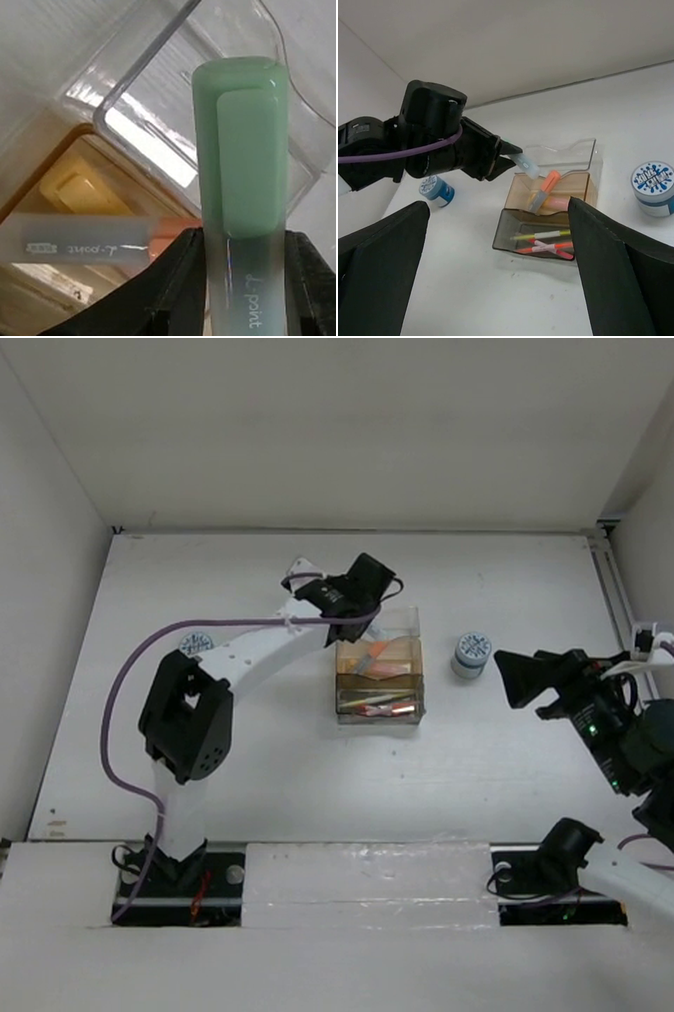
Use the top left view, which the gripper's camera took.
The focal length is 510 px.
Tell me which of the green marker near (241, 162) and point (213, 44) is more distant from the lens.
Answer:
Point (213, 44)
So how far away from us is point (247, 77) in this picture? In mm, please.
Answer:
113 millimetres
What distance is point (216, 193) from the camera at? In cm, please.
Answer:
12.6 centimetres
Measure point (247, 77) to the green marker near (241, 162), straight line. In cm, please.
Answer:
2.1 centimetres
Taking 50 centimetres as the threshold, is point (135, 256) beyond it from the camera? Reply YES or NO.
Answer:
NO
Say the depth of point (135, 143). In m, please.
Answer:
0.261 metres
